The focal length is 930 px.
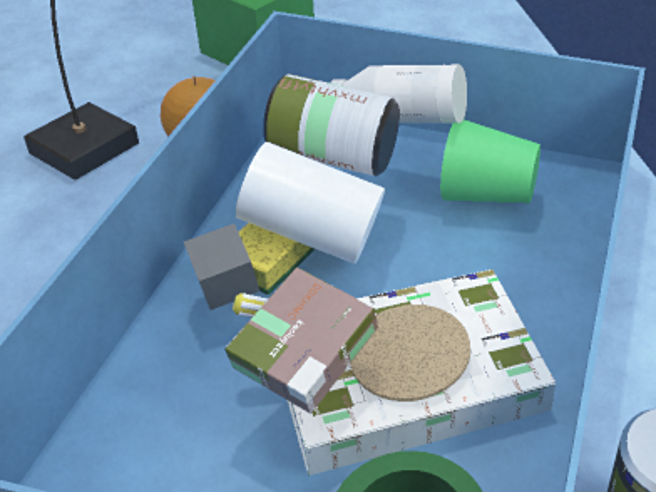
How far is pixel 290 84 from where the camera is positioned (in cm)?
85.7

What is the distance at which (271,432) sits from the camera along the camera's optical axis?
2.454 feet

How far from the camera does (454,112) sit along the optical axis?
2.895 feet

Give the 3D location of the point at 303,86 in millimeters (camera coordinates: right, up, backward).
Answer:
(-21, 145, -856)

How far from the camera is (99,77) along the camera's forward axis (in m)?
1.162

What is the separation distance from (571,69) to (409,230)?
0.237 metres

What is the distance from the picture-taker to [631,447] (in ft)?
1.923

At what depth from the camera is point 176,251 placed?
0.902m

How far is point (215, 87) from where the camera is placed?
35.84 inches

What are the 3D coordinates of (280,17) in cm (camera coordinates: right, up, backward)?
(-5.1, 24.7, -101.9)

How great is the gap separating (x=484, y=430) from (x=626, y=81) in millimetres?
408

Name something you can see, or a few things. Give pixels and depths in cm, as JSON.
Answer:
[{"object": "bottle", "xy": [417, 91], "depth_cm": 88.4}, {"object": "cup", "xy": [487, 166], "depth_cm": 88.8}, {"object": "mug", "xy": [308, 201], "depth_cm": 82.0}]

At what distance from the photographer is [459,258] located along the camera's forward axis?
0.885 m

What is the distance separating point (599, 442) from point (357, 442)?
0.193 m
